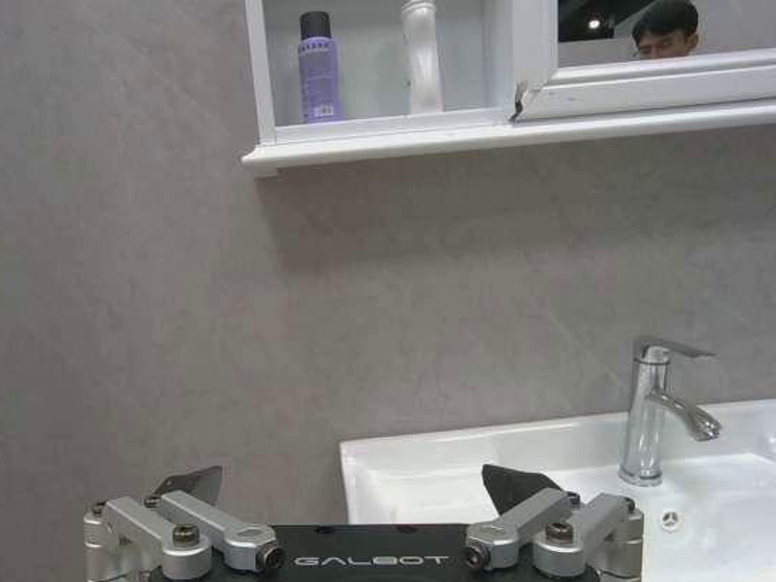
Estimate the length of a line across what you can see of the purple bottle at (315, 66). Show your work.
Real size ≈ 4.1 cm
Edge pixels: (300, 68), (336, 65)
Size in pixels = √((336 - 300)² + (68 - 65)²) = 36 px
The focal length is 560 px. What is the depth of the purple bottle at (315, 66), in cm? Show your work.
Distance = focal length × real size / size in pixels = 560 × 4.1 / 36 = 63.8 cm
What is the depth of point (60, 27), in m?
0.68
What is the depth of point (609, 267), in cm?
75.2
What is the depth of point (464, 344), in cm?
76.9
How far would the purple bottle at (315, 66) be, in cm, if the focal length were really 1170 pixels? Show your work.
Distance = focal length × real size / size in pixels = 1170 × 4.1 / 36 = 133.2 cm
